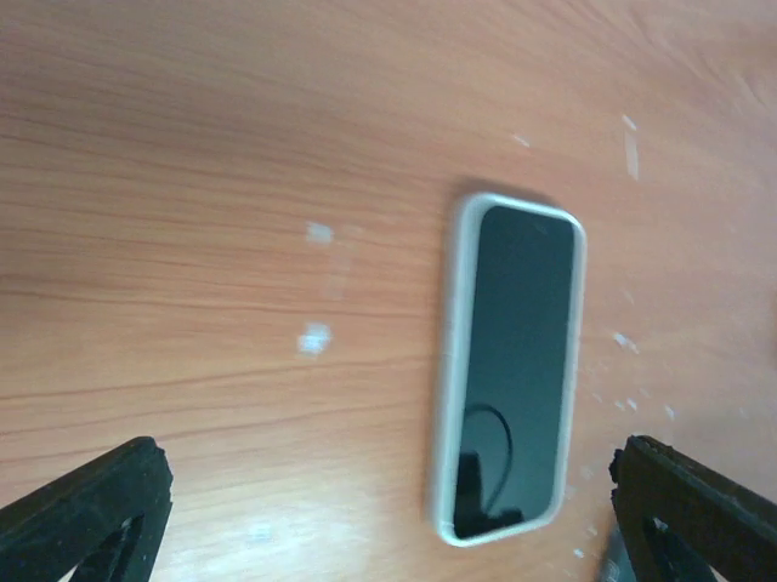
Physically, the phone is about 15.1 centimeters in length.
